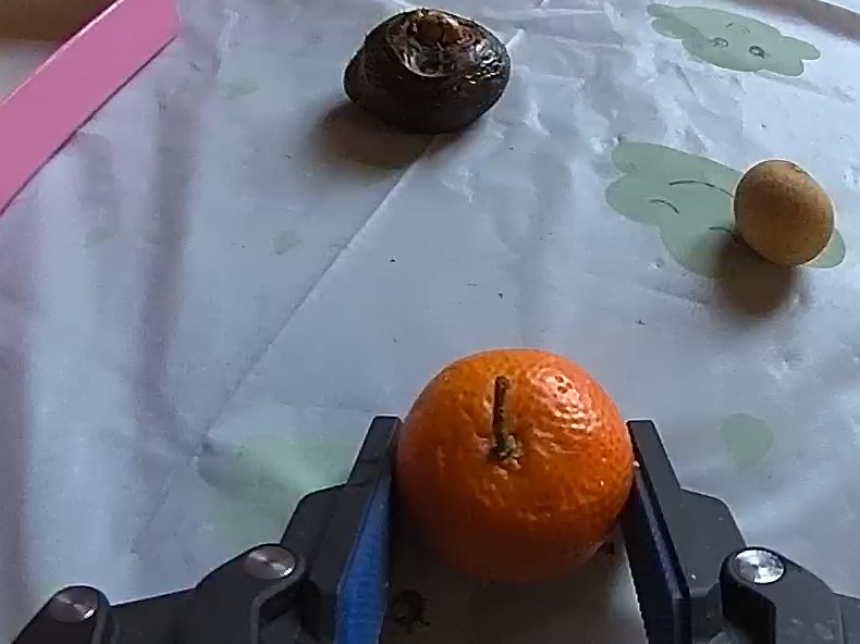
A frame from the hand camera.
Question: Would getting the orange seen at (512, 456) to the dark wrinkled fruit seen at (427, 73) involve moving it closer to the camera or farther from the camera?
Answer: farther

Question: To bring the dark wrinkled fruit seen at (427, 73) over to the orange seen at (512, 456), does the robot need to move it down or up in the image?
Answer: down

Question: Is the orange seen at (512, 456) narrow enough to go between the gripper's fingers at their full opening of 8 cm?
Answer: Yes

